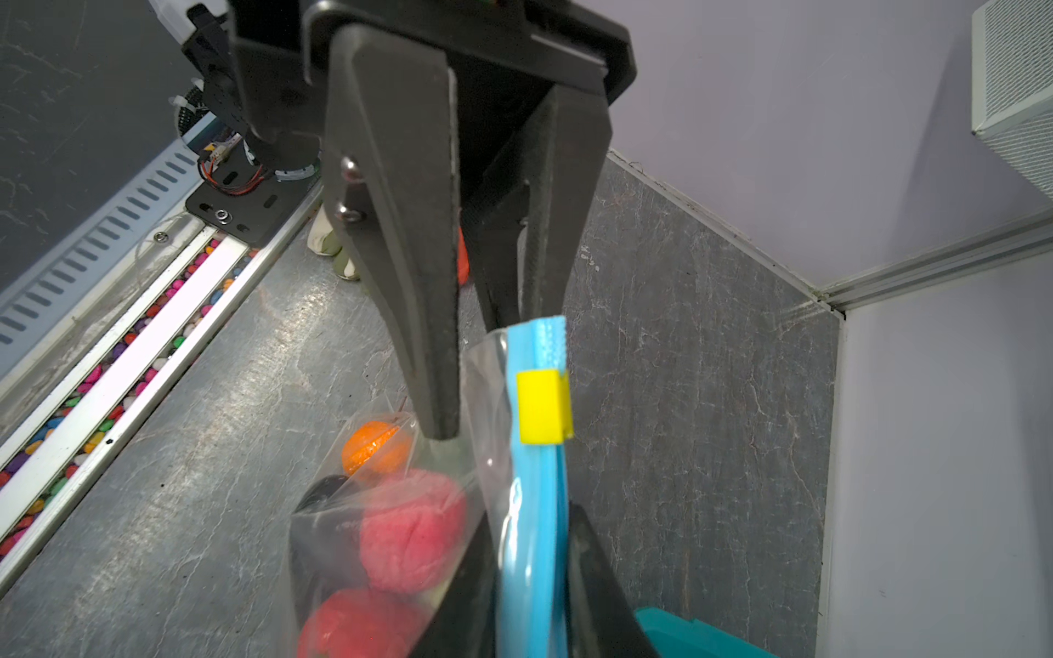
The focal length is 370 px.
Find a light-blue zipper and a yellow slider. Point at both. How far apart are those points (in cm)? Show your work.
Light-blue zipper: pixel (535, 513), depth: about 7.6 cm
Yellow slider: pixel (544, 406), depth: about 8.0 cm
Gap across the image: about 2.0 cm
Depth gap = 8.0 - 7.6 = 0.4 cm
Straight-line distance = sqrt(gap across the image^2 + depth gap^2) = sqrt(2.0^2 + 0.4^2) = 2.0 cm
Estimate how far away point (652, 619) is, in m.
0.273
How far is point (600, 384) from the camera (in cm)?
43.1
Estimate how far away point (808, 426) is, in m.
0.513
